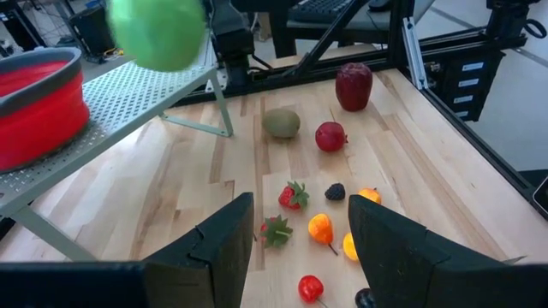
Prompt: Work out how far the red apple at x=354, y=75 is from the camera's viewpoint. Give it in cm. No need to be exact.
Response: About 48 centimetres.

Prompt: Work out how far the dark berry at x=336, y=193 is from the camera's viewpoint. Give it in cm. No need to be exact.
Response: About 36 centimetres.

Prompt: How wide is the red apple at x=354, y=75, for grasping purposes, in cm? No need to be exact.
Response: About 6 centimetres.

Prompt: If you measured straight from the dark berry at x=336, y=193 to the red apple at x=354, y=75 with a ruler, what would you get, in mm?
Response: About 229 millimetres.

